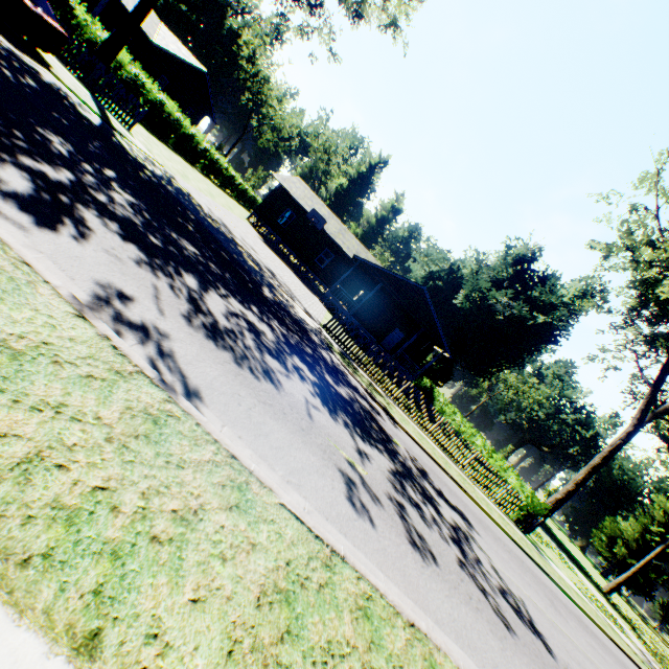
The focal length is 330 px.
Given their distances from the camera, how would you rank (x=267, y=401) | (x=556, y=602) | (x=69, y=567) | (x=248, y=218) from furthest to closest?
(x=248, y=218)
(x=556, y=602)
(x=267, y=401)
(x=69, y=567)

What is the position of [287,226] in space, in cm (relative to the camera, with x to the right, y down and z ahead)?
(-428, -996, 3080)

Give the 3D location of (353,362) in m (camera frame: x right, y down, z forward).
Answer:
(0.88, 1.26, 15.27)

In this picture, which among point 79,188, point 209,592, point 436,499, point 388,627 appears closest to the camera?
point 209,592

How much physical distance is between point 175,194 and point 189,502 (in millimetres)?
12329

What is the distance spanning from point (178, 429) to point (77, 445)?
2.97 feet

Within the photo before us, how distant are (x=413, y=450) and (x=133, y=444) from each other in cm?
1034

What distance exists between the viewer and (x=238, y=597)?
2287 mm

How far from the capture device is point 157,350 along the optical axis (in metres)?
3.95

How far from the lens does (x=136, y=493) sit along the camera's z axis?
227cm

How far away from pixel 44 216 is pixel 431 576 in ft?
24.0

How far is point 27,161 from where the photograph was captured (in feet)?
16.3

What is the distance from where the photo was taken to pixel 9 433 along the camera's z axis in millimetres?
1940

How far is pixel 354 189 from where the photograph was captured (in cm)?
6138

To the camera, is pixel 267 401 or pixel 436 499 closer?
pixel 267 401

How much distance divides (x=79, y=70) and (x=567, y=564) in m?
41.1

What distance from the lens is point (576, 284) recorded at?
35750mm

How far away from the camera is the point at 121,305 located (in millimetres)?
4074

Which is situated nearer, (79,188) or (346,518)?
(346,518)

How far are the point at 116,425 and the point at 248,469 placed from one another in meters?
1.35

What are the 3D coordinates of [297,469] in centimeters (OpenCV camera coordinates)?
(-49, 179, 442)

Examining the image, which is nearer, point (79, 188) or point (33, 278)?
point (33, 278)

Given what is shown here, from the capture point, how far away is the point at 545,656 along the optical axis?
20.7 feet
